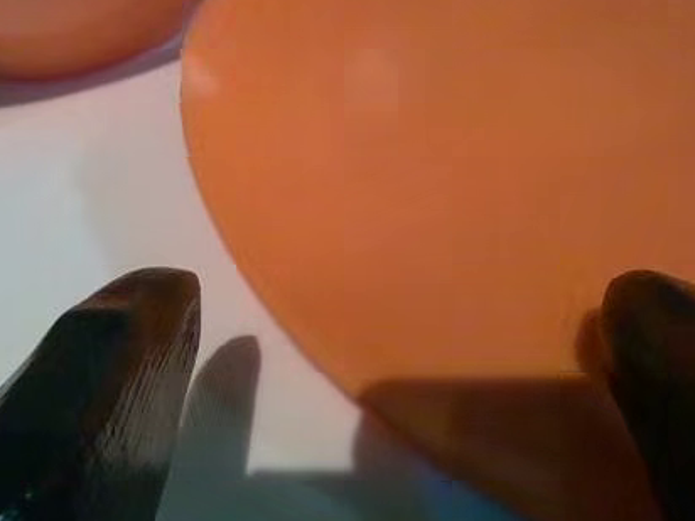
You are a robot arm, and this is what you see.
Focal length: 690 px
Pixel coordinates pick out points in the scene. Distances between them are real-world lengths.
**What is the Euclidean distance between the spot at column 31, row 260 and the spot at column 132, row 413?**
11.9 centimetres

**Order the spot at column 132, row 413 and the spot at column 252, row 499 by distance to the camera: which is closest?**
the spot at column 132, row 413

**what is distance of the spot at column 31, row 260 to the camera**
17.5 centimetres

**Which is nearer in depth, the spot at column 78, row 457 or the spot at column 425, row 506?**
the spot at column 78, row 457

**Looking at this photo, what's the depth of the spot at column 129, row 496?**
7.4 centimetres

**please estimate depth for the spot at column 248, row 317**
13.8 centimetres

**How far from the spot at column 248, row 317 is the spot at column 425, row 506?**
5.4 centimetres

